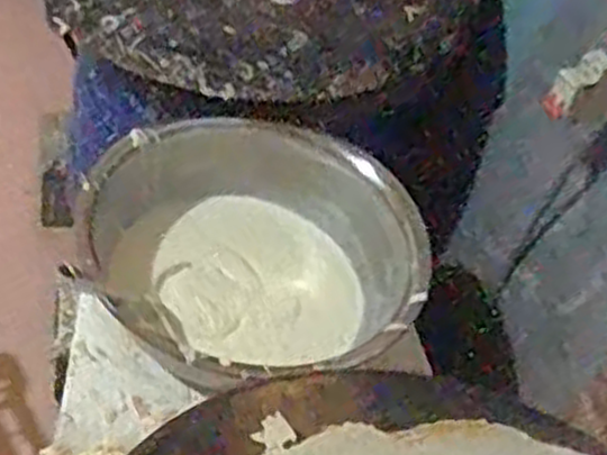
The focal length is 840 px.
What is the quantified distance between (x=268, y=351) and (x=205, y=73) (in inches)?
14.69

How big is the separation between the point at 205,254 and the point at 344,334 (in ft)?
0.70

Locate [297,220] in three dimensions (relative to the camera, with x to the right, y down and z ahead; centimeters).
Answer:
(-1.6, -0.7, 118.1)

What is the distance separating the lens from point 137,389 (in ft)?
3.42

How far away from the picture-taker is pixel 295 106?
118.1 centimetres

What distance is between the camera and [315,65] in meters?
1.19

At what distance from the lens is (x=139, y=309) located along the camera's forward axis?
38.09 inches

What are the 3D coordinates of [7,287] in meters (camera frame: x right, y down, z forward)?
(-0.628, 0.119, 1.721)

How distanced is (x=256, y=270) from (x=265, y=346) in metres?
0.12

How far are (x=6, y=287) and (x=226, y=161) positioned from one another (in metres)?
0.75

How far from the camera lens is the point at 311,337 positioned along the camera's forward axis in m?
1.10

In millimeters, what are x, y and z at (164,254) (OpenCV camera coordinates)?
(-189, 35, 1144)

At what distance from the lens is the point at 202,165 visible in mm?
1205

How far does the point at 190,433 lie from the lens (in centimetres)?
68.4

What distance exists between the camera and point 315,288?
1.14m

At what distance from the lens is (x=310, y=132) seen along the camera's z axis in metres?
1.19
